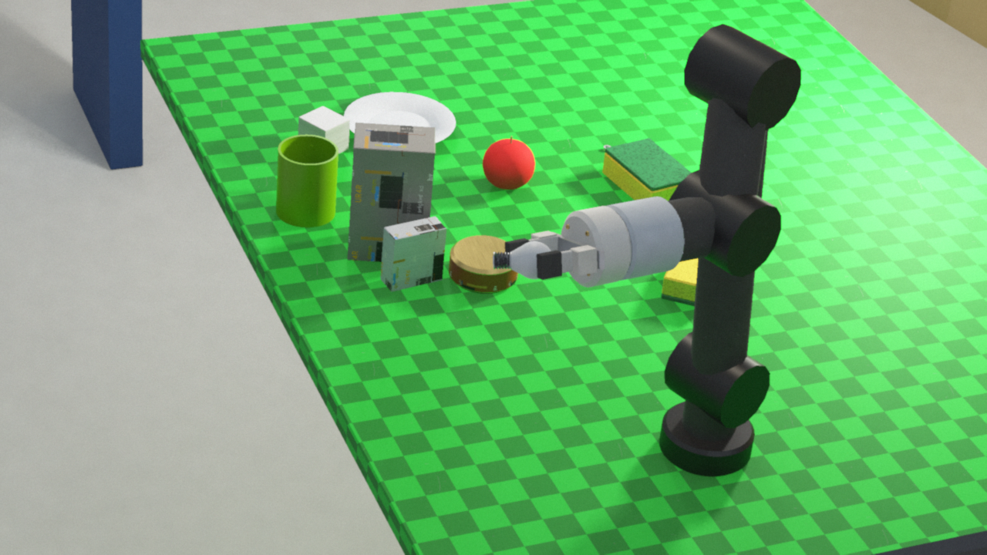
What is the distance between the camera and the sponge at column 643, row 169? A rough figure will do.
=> Around 284 centimeters.
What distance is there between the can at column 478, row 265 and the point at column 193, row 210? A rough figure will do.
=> It's about 195 centimeters.
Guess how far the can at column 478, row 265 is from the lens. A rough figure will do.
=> Maybe 263 centimeters.
